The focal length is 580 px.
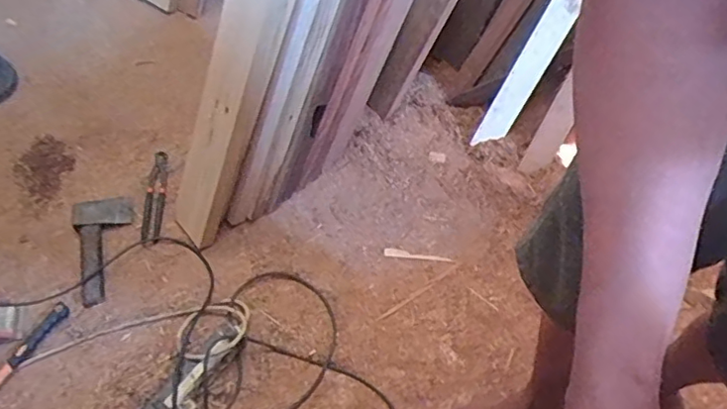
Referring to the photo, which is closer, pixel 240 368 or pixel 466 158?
pixel 240 368

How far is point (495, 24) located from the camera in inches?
54.35

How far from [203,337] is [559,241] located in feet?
2.408

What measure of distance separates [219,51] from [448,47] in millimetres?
577

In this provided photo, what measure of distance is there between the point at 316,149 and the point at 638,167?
101.6cm

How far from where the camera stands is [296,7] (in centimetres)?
95.9

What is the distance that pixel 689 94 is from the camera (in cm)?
28.2

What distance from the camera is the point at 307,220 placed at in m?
1.289

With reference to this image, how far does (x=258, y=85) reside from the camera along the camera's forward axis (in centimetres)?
102.2

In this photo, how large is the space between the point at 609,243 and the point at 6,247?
130.7cm

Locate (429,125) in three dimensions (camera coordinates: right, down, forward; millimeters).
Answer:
(163, -196, 1431)

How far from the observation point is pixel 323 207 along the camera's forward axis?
131.3 centimetres

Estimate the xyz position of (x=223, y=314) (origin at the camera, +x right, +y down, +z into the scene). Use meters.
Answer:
(-0.277, 0.217, 1.146)

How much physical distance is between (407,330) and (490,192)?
387 mm

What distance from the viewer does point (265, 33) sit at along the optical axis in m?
0.968

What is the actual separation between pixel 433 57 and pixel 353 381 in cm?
77.0

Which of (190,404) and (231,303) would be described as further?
(231,303)

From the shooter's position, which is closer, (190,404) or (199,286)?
(190,404)

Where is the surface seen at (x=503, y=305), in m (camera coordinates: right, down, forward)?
(0.283, 0.204, 1.169)

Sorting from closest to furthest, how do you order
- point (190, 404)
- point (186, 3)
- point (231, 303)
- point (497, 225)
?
point (190, 404), point (231, 303), point (497, 225), point (186, 3)

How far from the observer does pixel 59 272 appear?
3.935 feet

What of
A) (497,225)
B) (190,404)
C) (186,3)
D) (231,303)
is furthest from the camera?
(186,3)

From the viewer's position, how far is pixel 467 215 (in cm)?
130.5
